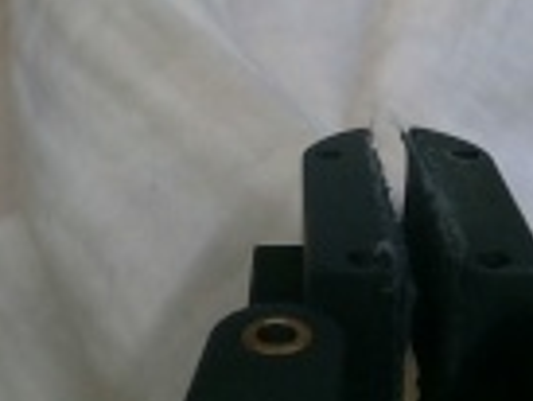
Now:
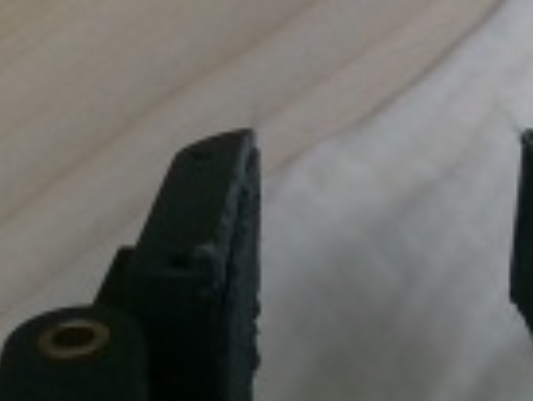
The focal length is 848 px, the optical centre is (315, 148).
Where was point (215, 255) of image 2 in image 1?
on the gripper
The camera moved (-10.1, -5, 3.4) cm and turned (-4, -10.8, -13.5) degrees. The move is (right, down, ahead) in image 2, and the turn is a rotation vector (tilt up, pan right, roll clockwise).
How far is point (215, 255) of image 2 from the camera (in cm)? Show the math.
Match in image 1: it moves with the camera, so can't triangulate
Depth ≈ 7.7 cm
